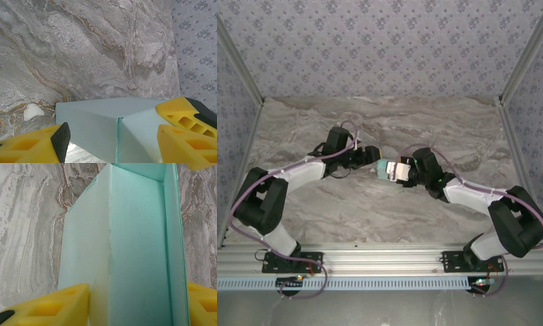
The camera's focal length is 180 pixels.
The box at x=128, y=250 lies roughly 26 mm from the fingertips.
